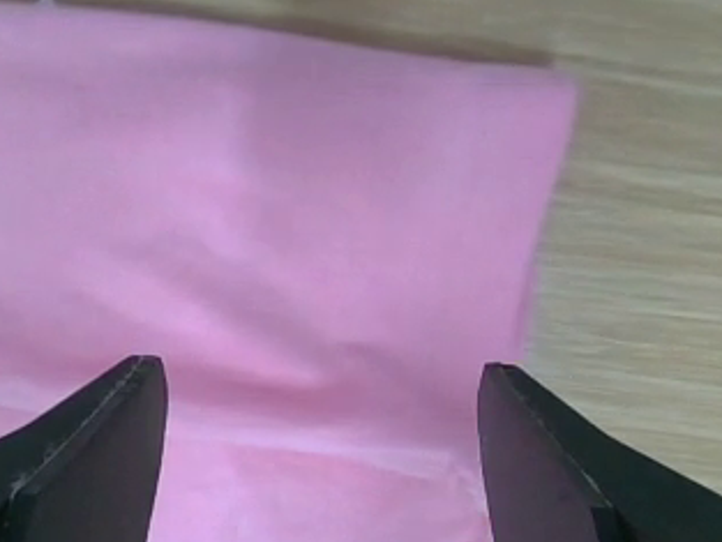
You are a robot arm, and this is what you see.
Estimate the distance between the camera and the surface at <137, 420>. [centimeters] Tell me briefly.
I'd estimate 12.8 centimetres.
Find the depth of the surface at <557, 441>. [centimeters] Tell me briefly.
10.6 centimetres or so.
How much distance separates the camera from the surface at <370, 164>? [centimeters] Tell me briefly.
It's roughly 26.1 centimetres from the lens.
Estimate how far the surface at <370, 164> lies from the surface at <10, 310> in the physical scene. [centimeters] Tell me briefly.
Roughly 11.6 centimetres.
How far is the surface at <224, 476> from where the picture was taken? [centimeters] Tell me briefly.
Close to 28.2 centimetres.
